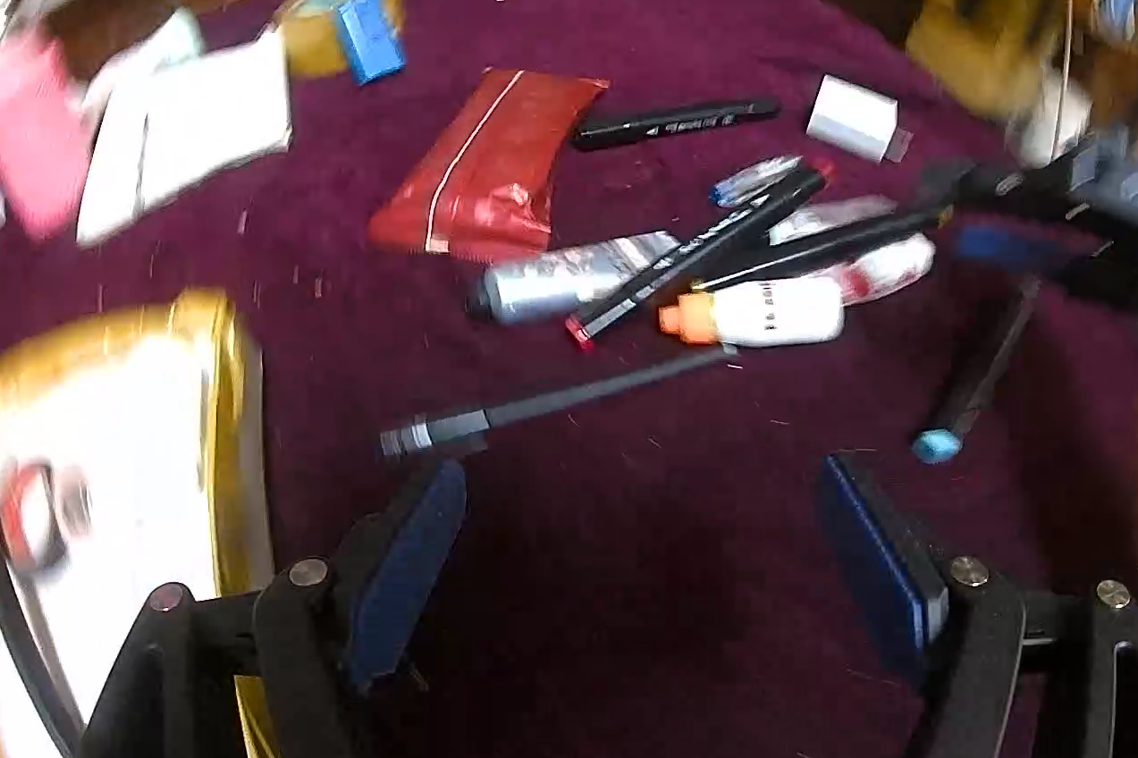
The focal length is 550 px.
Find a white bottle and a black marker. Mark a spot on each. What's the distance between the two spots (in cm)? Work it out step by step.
White bottle: at (787, 312), depth ≈ 21.7 cm
Black marker: at (746, 223), depth ≈ 23.7 cm
Difference across the image ≈ 4.1 cm
Depth difference = 23.7 − 21.7 = 2.0 cm
Straight-line distance = √(difference across the image² + depth difference²) = √(4.1² + 2.0²) = 4.6 cm
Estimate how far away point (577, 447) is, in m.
0.195
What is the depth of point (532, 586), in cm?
16.2
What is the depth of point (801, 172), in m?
0.248
